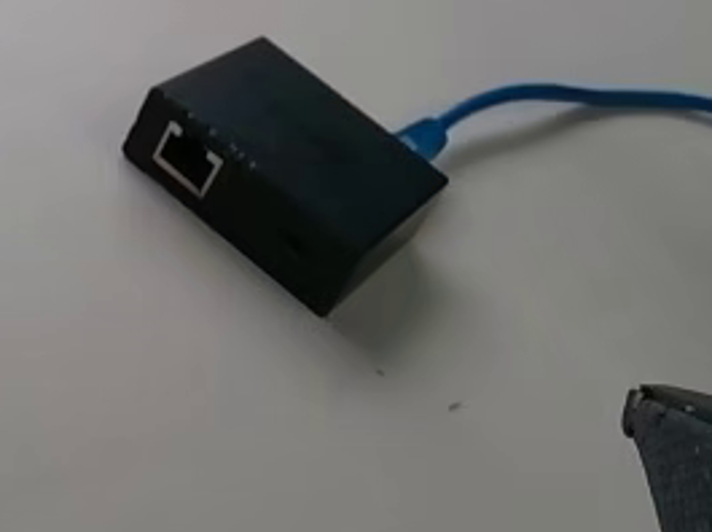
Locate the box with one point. (283, 170)
